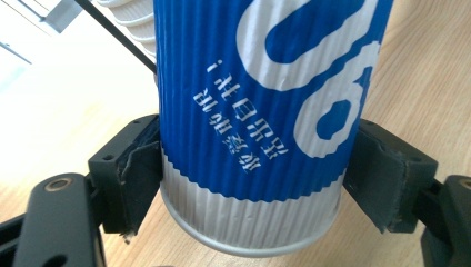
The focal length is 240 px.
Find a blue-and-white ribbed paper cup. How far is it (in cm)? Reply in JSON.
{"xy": [267, 61], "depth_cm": 5.3}
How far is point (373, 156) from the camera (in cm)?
8.0
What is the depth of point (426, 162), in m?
0.07
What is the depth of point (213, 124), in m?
0.06
